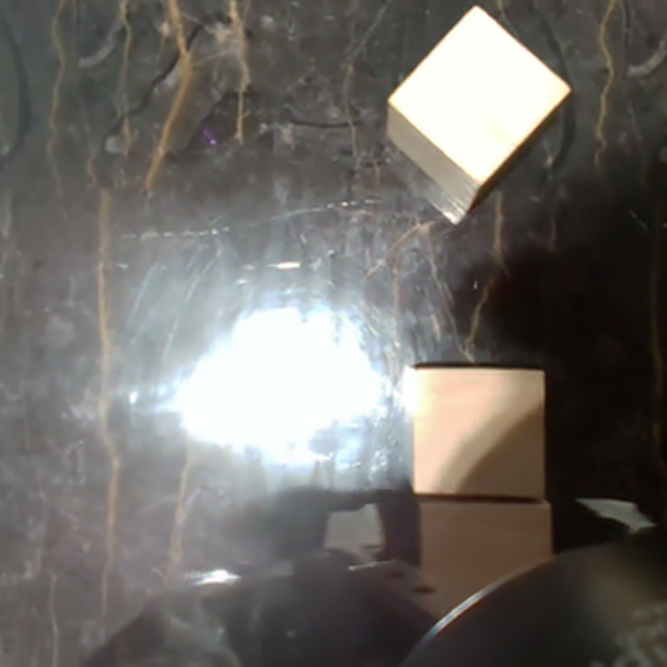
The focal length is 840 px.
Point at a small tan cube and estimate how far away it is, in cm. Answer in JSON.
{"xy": [480, 91], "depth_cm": 19.3}
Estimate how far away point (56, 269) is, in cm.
22.9
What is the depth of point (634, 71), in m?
0.221
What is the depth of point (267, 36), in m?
0.226
